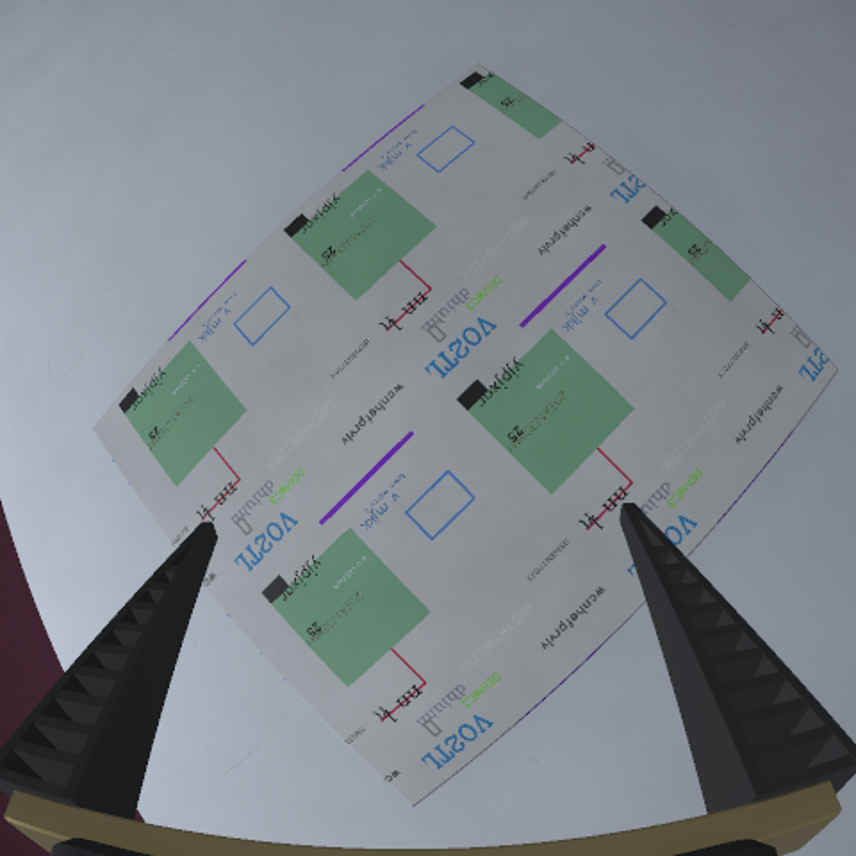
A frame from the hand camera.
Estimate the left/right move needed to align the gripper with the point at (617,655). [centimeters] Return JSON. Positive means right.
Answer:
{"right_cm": 6.7}
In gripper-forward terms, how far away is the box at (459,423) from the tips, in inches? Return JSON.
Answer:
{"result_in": 2.2}
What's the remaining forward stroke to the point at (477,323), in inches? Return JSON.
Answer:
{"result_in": 3.0}
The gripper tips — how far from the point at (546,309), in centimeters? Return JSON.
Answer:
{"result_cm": 9.1}
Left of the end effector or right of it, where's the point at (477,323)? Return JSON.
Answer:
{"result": "right"}
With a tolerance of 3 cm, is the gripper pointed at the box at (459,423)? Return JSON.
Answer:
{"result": true}
